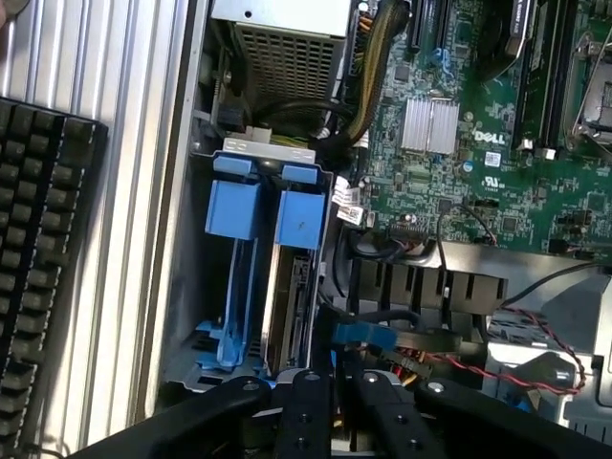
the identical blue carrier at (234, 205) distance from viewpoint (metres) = 0.182
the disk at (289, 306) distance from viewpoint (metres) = 0.189
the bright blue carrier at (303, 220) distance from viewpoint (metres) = 0.182
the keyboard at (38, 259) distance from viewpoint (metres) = 0.308
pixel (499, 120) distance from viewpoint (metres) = 0.321
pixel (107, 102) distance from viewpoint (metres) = 0.337
